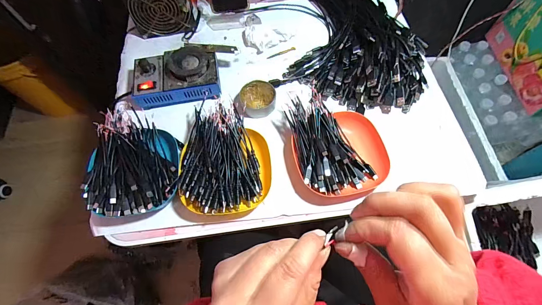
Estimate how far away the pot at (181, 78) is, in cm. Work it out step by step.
Opposite edges: (133, 83), (218, 70)
True span ~ 15.7 cm
Span in pixels = sqrt((218 - 133)**2 + (83 - 70)**2) = 86 px
Focal length ~ 280 px
Distance = focal length * true span / span in pixels = 280 * 15.7 / 86 = 51.1 cm
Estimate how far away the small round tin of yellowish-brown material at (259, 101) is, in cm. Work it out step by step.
Opposite edges: (257, 80), (257, 118)
True span ~ 6.9 cm
Span in pixels = 118 - 80 = 38 px
Distance = focal length * true span / span in pixels = 280 * 6.9 / 38 = 50.8 cm
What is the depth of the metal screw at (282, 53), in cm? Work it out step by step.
Opposite edges: (266, 57), (295, 48)
True span ~ 6.2 cm
Span in pixels = sqrt((295 - 266)**2 + (57 - 48)**2) = 30 px
Distance = focal length * true span / span in pixels = 280 * 6.2 / 30 = 57.9 cm
